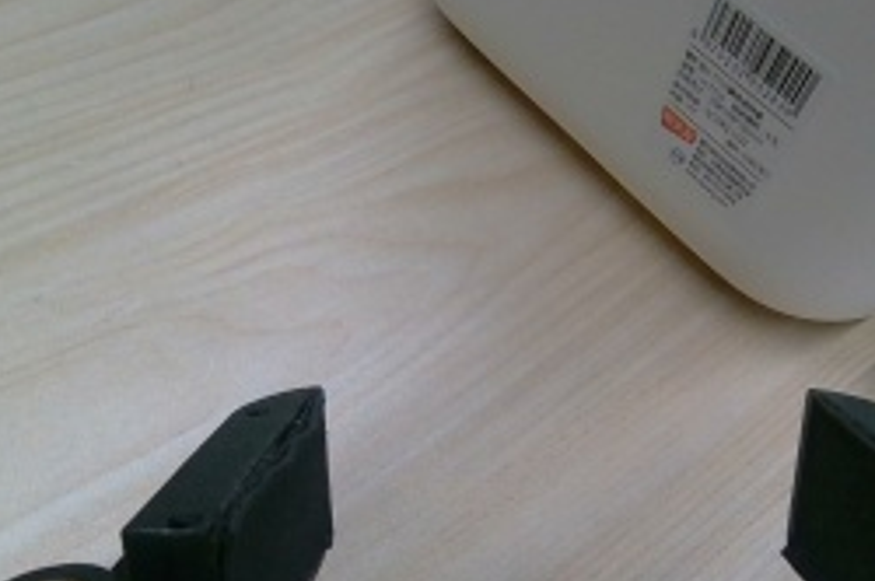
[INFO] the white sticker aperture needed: 2.6 centimeters
